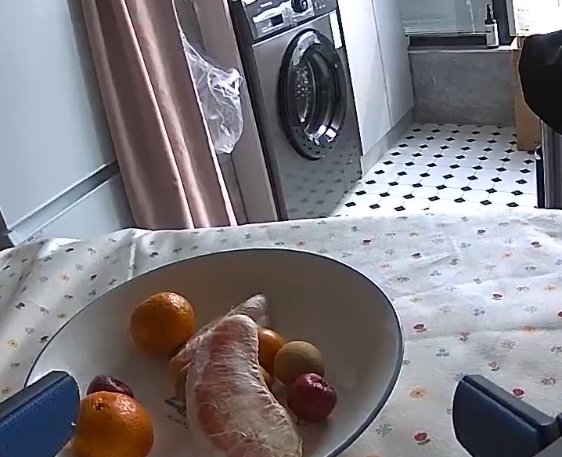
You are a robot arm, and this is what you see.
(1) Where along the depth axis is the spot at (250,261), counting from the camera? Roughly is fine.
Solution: Around 38 centimetres.
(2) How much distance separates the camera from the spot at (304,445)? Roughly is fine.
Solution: Roughly 26 centimetres from the viewpoint.
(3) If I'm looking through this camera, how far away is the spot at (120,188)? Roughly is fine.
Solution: About 127 centimetres.
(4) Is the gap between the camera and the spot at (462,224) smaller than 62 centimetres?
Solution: Yes
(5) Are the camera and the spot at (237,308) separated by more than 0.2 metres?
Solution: Yes
